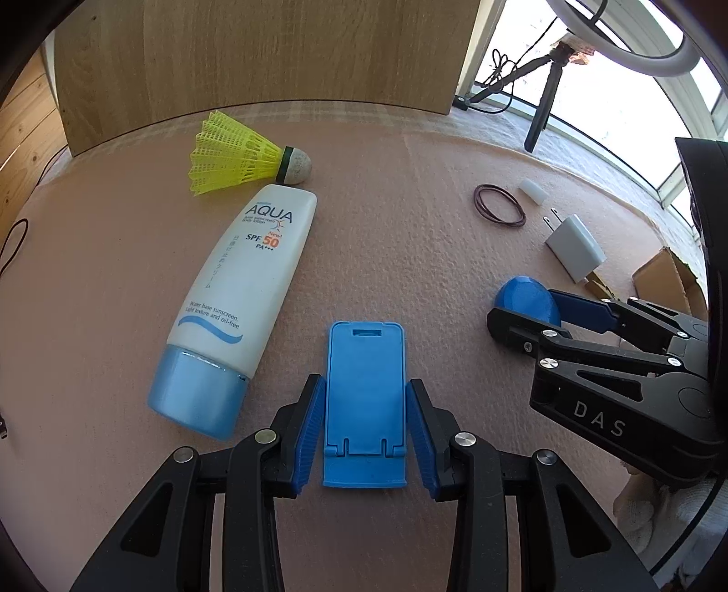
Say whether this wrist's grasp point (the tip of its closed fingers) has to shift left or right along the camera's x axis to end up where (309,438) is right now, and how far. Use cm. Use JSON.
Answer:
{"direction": "left", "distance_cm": 1.9}

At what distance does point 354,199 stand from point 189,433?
173 millimetres

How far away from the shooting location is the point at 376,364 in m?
0.126

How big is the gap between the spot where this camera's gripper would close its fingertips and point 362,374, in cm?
0.9

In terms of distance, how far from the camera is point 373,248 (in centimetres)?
16.6

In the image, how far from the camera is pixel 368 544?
0.317 ft

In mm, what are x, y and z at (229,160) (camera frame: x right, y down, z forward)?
(-85, -94, 141)

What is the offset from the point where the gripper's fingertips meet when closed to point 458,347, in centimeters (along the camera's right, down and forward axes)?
(5.1, -1.5, 1.6)

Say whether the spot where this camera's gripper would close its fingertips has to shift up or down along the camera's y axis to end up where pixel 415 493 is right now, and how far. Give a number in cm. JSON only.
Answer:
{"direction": "down", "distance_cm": 5.1}

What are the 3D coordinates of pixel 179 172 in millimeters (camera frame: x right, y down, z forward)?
(-157, -117, 178)

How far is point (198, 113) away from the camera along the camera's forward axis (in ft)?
0.747

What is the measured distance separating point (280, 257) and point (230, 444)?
0.301ft

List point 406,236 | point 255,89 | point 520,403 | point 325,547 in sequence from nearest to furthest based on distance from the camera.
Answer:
1. point 325,547
2. point 520,403
3. point 406,236
4. point 255,89

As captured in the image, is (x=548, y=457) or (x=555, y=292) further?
(x=555, y=292)

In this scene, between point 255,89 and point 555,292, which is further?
point 255,89

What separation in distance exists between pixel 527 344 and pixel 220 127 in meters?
0.215

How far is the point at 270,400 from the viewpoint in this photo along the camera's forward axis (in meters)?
0.121

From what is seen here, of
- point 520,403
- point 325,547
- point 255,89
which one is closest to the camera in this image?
point 325,547

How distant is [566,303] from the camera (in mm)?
146

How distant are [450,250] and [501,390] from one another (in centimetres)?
9.3

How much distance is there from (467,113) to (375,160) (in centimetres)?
23.3

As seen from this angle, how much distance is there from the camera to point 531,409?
13.6 centimetres

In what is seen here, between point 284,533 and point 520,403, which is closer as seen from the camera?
point 284,533

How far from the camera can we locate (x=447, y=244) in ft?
0.581

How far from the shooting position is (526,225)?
0.673 feet

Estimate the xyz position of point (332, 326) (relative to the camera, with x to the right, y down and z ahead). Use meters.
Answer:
(-0.016, 0.008, 0.133)

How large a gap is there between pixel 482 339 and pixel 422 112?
0.952ft
